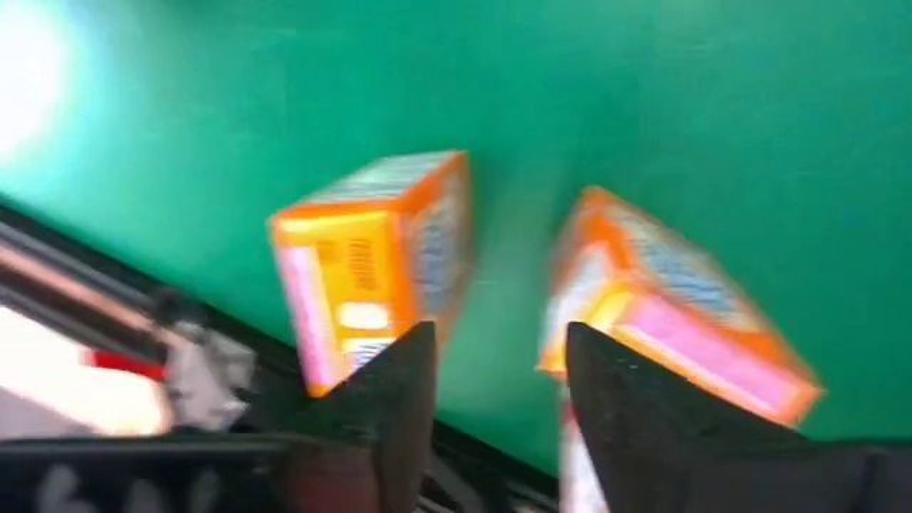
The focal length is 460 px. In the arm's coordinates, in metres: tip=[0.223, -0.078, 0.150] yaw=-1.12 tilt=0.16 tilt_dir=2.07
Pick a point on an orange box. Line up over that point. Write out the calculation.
Orange box: pixel (372, 241)
Where the gripper would land: (526, 196)
Gap right in the image ≈ -0.043 m
Gap up in the image ≈ 0.013 m, after correcting for the viewing angle (in raw pixels, the point is below the landing spot)
Image right, in the arm's axes = (cos(yaw), sin(yaw)) = (cos(-1.12), sin(-1.12)) = (0.436, -0.900)
Image up, in the arm's axes = (-sin(yaw), cos(yaw)) = (0.900, 0.436)
Move = gap right × image right + gap up × image up = -0.043 × (0.436, -0.900) + 0.013 × (0.900, 0.436) = (-0.007, 0.044) m
Goal = tip + move = (0.223, -0.078) + (-0.007, 0.044) = (0.216, -0.034) m
Length of the move = √((-0.007)² + 0.044²) = 0.045 m
Lined up before the move (within 0.02 m)? 0.045 ≥ 0.02, so no
